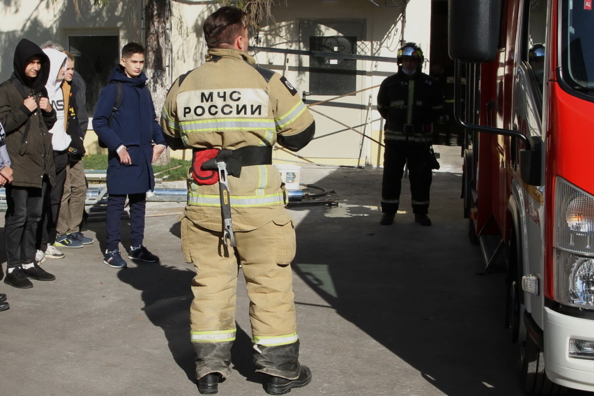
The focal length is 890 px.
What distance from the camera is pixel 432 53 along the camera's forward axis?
1815 centimetres

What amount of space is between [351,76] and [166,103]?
32.5 feet

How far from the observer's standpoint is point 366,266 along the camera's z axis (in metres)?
7.73

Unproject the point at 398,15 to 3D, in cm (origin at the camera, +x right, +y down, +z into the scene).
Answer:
(159, -287, 1403)

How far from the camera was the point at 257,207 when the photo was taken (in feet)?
14.8

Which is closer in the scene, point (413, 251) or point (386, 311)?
point (386, 311)

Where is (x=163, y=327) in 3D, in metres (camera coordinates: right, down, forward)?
(-0.88, 0.85, 5.81)

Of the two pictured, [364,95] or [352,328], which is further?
[364,95]

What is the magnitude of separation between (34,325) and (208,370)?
175 cm

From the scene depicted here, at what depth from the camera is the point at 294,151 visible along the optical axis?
4.65m

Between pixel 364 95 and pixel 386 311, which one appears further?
pixel 364 95

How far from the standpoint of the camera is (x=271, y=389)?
183 inches

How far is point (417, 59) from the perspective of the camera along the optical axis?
9.45m

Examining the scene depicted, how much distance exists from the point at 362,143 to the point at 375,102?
71 cm

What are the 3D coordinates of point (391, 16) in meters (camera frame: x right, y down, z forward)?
(1.50, -2.89, 14.13)

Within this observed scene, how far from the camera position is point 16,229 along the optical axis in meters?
6.54

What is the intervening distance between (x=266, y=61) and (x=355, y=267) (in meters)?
7.40

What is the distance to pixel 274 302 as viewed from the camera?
4.57 meters

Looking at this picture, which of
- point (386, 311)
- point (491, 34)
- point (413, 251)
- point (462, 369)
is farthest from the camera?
point (413, 251)

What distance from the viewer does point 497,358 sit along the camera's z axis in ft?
17.6

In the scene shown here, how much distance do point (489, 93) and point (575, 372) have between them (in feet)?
10.5

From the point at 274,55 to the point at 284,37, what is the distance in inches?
13.6

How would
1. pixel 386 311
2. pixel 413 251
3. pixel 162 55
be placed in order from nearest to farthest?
pixel 386 311, pixel 413 251, pixel 162 55
